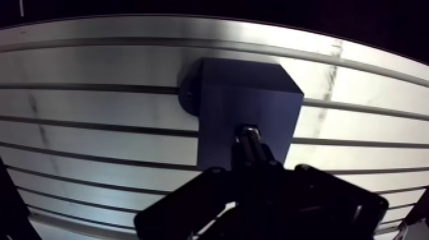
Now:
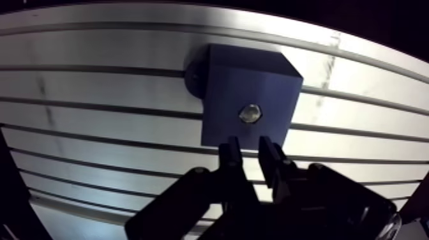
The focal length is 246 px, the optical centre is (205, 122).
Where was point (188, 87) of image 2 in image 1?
[182, 104]
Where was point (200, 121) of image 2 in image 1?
[196, 139]
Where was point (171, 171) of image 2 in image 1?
[167, 189]
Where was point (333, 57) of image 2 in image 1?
[335, 67]
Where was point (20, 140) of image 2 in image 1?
[15, 158]
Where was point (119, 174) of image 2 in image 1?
[117, 192]
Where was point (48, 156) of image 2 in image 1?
[45, 174]
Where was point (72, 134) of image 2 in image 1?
[67, 152]
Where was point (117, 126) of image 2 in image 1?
[112, 145]
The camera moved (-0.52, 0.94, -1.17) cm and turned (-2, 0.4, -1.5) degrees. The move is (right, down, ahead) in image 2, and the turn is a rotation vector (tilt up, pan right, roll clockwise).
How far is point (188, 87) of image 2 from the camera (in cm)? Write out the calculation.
Match in image 1: (182, 104)
Lens distortion: small
With the camera's turn undone = (182, 104) rotated by (2, -0.4, 1.5) degrees = (181, 95)
Parallax in y = 95 − 87 = 8 px, too small to triangulate
Estimated depth ≈ 25.1 cm
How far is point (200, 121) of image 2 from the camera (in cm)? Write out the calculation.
Match in image 1: (196, 139)
Lens distortion: small
With the camera's turn undone = (196, 139) rotated by (2, -0.4, 1.5) degrees = (194, 130)
Parallax in y = 130 − 121 = 9 px, too small to triangulate
Estimated depth ≈ 28.6 cm
